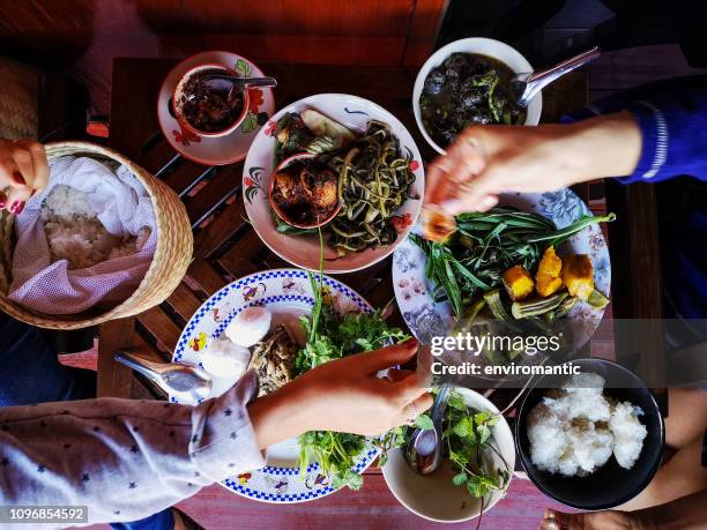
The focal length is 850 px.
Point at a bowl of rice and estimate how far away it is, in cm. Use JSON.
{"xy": [590, 435], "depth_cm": 90.5}
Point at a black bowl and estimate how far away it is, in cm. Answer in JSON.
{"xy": [611, 472], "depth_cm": 90.8}
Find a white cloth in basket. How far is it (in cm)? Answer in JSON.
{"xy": [95, 278], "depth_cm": 87.1}
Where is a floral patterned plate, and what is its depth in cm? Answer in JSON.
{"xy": [283, 311], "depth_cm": 94.8}
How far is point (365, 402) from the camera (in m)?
0.784
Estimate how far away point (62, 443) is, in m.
0.778
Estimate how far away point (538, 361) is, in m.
0.915
